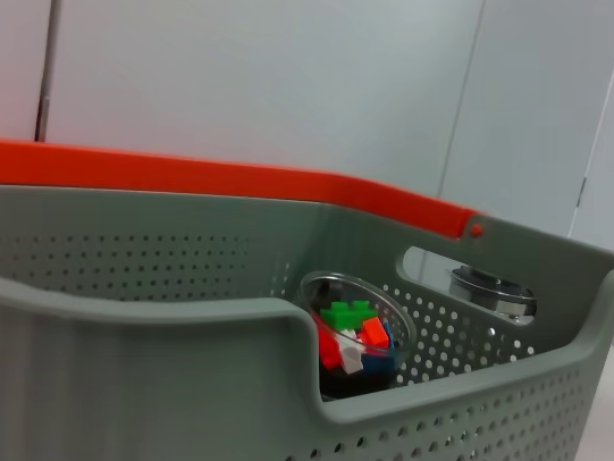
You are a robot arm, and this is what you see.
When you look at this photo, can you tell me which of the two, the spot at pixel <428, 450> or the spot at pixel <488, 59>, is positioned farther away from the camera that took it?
the spot at pixel <488, 59>

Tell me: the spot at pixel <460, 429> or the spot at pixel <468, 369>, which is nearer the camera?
the spot at pixel <460, 429>

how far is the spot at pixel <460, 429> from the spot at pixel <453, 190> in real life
around 45.8 centimetres

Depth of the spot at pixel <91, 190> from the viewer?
around 40.8 centimetres

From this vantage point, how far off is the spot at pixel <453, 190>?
around 70.2 centimetres

